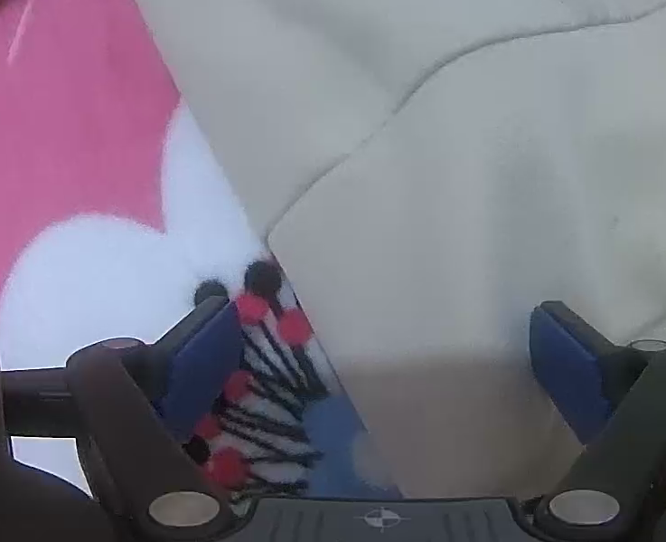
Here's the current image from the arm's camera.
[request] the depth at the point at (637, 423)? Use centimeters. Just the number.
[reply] 7.5
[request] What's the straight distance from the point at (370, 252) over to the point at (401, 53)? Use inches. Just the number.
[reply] 1.9
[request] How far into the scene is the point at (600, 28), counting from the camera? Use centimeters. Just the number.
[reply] 15.4
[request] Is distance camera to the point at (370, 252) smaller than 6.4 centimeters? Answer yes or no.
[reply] no
